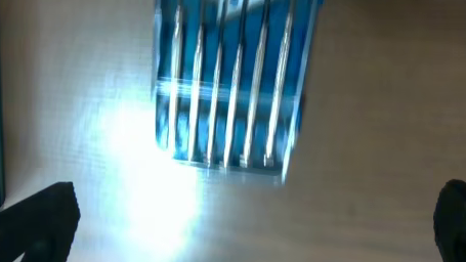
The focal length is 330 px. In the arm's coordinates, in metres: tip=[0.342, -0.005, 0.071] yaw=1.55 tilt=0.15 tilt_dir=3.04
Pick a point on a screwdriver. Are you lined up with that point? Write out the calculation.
Screwdriver: pixel (279, 88)
Where the gripper would land: (232, 116)
Error right in the picture: about 0.023 m
Error up in the picture: about 0.014 m
Picture right, in the arm's axes = (cos(yaw), sin(yaw)) = (cos(1.55), sin(1.55)) = (0.021, 1.000)
Picture up, in the arm's axes = (-sin(yaw), cos(yaw)) = (-1.000, 0.021)
Move = error right * picture right + error up * picture up = 0.023 * (0.021, 1.000) + 0.014 * (-1.000, 0.021) = (-0.014, 0.023) m
New position = tip + move = (0.342, -0.005) + (-0.014, 0.023) = (0.328, 0.018) m
Distance to move = sqrt((-0.014)^2 + 0.023^2) = 0.027 m
Lined up (within 0.02 m)? 0.027 >= 0.02, so no
